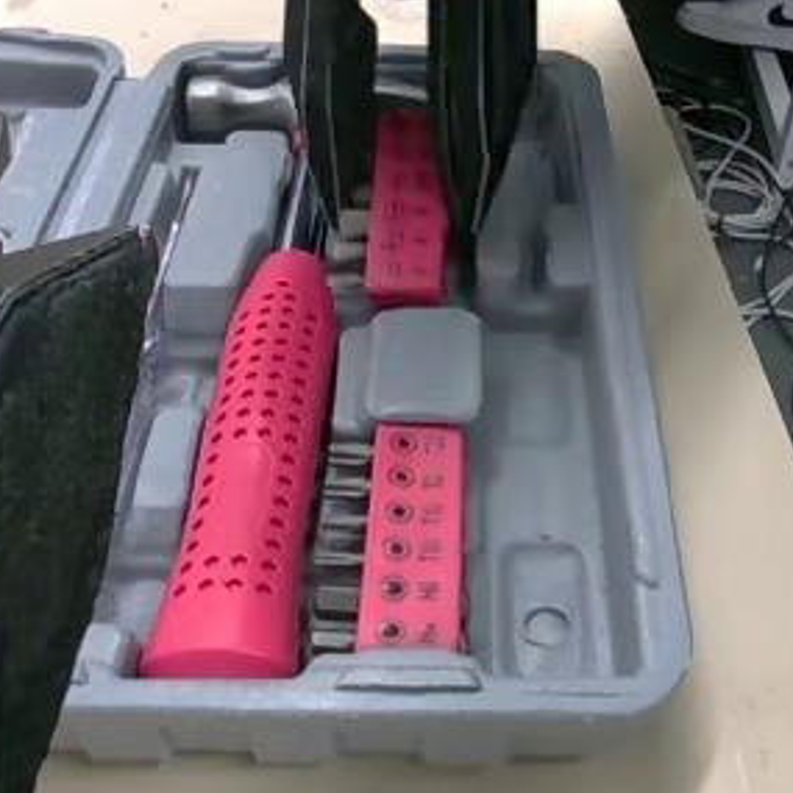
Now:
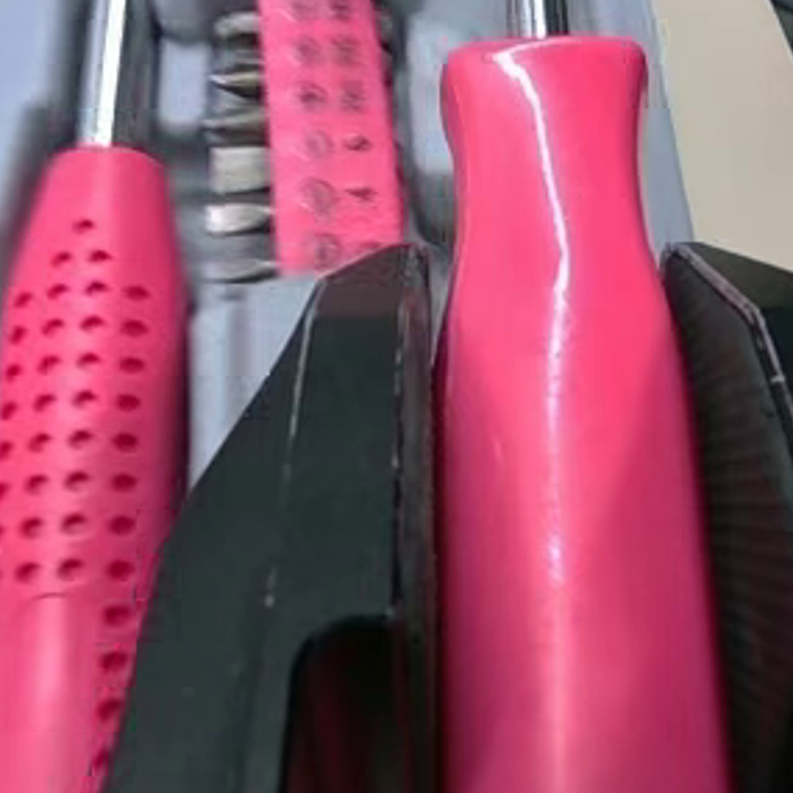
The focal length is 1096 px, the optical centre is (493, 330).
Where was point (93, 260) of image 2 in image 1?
[286, 298]
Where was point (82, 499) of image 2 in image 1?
[272, 403]
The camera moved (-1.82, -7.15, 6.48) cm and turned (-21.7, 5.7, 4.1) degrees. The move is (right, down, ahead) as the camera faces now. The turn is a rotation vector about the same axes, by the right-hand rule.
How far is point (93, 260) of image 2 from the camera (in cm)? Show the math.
Same point in image 1: (286, 298)
Lens distortion: small
With the camera's turn undone = (286, 298) rotated by (21.7, -5.7, -4.1) degrees = (128, -129)
Shift in y = -129 − 260 = -389 px
Pixels from centre = -129 − 330 = -459 px
Depth = (focal length × move down − pixels from centre × move ahead) / shift = (1096 × (-7.15) − (-459) × 6.48) / (-389) = (-7836.4 − (-2974.32)) / (-389) = -4862.08 / (-389) = 12.5 cm
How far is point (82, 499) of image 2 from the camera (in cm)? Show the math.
Same point in image 1: (272, 403)
Lens distortion: small
With the camera's turn undone = (272, 403) rotated by (21.7, -5.7, -4.1) degrees = (132, -6)
Shift in y = -6 − 499 = -505 px
Pixels from centre = -6 − 330 = -336 px
Depth = (focal length × move down − pixels from centre × move ahead) / shift = (1096 × (-7.15) − (-336) × 6.48) / (-505) = (-7836.4 − (-2177.28)) / (-505) = -5659.12 / (-505) = 11.2 cm
